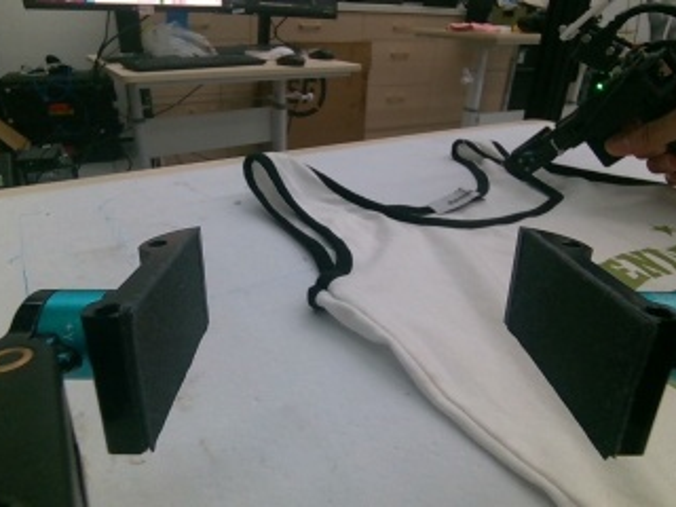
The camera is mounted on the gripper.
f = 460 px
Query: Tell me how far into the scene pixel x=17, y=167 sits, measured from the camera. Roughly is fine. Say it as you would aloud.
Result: one hundred forty-five centimetres
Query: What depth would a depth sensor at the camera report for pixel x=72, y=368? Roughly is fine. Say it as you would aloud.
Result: seven centimetres
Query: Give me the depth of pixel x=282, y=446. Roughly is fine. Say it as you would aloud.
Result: sixteen centimetres
